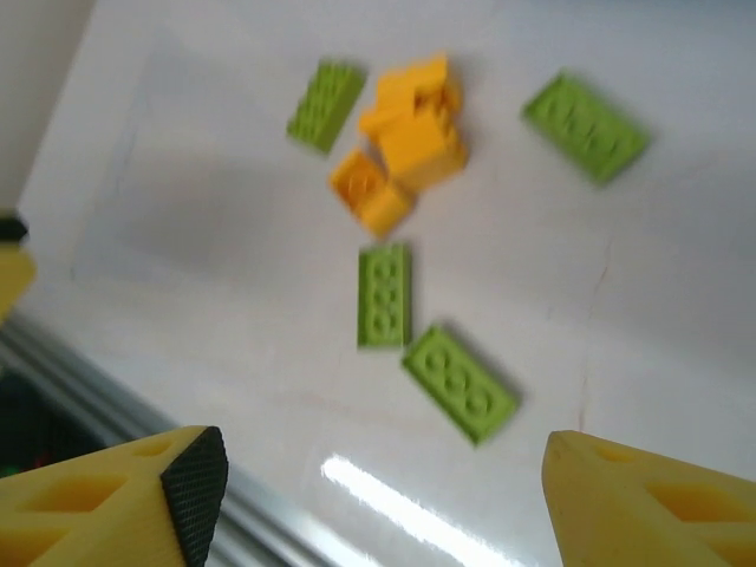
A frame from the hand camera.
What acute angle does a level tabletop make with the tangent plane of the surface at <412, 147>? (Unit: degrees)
Roughly 2 degrees.
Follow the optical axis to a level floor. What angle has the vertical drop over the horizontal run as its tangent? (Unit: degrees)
Roughly 59 degrees.
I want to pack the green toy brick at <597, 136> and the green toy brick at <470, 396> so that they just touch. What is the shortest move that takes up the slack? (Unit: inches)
Roughly 4.4 inches.
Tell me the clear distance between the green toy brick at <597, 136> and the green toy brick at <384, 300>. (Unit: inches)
Roughly 3.9 inches.
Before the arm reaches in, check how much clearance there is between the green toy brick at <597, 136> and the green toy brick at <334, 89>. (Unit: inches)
Roughly 4.9 inches.
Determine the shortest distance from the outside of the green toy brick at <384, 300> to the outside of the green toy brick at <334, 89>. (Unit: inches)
Roughly 3.5 inches.
